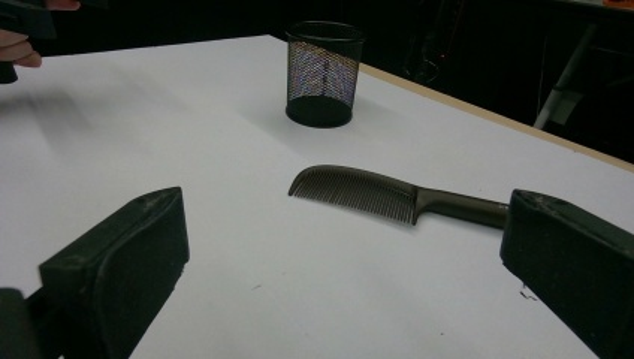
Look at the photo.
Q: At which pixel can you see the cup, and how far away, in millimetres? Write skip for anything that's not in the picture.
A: 322,72, 340 millimetres
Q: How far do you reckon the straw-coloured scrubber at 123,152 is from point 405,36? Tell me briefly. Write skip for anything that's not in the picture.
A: skip
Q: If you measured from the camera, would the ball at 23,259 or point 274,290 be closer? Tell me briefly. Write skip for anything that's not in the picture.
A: skip
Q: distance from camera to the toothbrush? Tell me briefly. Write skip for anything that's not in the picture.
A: skip
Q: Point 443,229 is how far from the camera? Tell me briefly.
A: Around 251 millimetres.
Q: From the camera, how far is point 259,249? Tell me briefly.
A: 221 millimetres or so.
